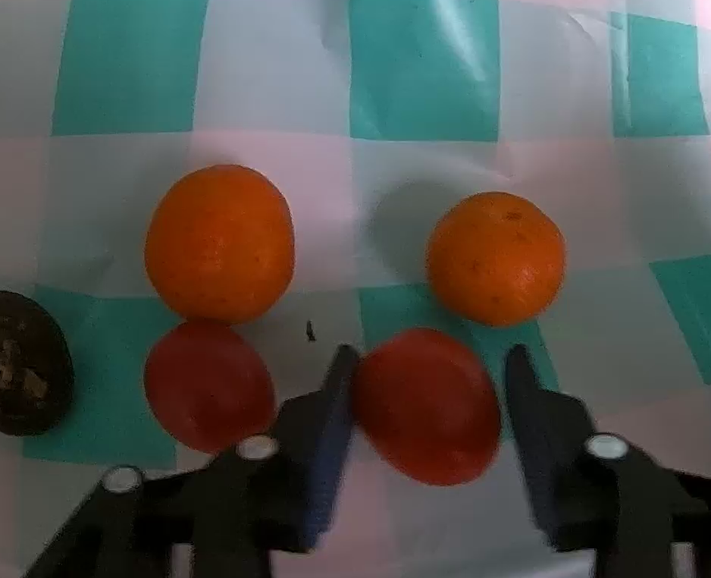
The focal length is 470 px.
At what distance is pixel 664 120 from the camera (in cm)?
16.3

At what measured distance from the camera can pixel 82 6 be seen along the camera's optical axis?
0.126 metres

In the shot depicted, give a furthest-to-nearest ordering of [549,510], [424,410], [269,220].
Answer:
[269,220]
[424,410]
[549,510]

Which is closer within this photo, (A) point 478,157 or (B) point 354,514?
(B) point 354,514

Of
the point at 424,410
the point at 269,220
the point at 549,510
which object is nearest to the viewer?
the point at 549,510

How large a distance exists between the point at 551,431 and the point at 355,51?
0.137 metres

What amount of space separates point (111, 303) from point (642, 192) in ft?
0.674

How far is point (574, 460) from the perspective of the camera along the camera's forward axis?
0.072m

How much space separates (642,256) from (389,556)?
0.140m

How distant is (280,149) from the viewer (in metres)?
0.154

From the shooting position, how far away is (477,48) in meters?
0.145

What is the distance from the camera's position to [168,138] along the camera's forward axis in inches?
5.69

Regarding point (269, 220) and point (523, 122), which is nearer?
point (269, 220)

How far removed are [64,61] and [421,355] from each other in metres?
0.156

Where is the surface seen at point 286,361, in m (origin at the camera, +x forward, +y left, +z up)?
(0.134, 0.020, -0.021)

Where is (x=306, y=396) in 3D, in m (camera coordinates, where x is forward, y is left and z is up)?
(0.102, 0.011, -0.024)

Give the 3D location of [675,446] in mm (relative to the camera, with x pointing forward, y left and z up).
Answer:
(113, -95, -52)

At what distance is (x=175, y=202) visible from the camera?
4.53 inches

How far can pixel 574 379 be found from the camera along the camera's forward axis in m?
0.129

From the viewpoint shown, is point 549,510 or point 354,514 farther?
point 354,514

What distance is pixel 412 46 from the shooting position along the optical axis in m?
0.145

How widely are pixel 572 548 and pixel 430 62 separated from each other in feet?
0.491

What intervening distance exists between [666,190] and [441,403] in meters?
0.145
